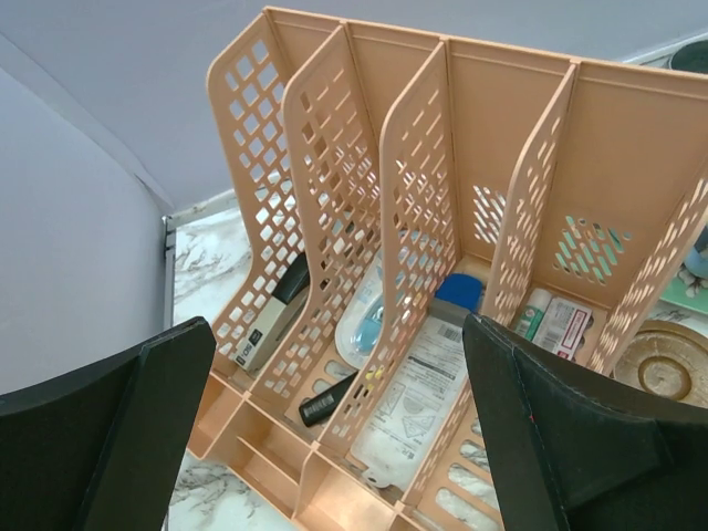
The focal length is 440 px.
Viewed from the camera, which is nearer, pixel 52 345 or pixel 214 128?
pixel 52 345

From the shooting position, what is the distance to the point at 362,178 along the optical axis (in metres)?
0.412

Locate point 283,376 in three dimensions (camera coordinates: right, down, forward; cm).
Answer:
(-7.4, 10.5, 43.2)

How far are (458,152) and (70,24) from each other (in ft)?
1.318

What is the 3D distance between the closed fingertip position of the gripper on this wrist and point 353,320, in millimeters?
310

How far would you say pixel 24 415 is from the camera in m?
0.067

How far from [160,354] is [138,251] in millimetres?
525

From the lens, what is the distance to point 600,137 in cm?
26.7

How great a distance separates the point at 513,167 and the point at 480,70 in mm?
84

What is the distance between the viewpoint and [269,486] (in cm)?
41.6

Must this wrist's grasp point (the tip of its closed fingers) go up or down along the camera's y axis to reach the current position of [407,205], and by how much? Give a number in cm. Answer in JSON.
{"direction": "up", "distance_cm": 6.9}

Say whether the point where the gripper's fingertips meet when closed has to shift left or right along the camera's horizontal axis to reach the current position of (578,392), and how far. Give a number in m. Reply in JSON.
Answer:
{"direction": "right", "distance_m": 0.048}

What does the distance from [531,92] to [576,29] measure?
37.5 cm

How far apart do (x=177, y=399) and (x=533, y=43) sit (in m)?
0.603

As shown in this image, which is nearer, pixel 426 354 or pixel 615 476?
pixel 615 476

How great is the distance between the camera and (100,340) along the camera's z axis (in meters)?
0.462

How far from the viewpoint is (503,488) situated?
11.3cm

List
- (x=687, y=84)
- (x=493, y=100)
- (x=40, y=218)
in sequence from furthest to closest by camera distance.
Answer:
(x=40, y=218)
(x=493, y=100)
(x=687, y=84)

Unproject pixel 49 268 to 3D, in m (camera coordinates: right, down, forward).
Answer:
(-0.304, -0.003, 0.422)

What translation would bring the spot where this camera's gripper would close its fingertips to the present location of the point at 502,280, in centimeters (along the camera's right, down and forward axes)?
(10.9, -1.2, 15.6)

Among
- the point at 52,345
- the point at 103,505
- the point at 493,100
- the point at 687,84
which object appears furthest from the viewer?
the point at 52,345

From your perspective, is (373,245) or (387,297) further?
(373,245)

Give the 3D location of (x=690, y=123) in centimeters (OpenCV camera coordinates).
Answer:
(17.9, -7.9, 23.0)

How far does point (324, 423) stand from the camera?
0.442m

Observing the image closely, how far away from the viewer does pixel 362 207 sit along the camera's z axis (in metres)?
0.436

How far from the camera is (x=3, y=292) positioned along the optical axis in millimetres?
368

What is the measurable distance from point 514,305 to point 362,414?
0.180 metres
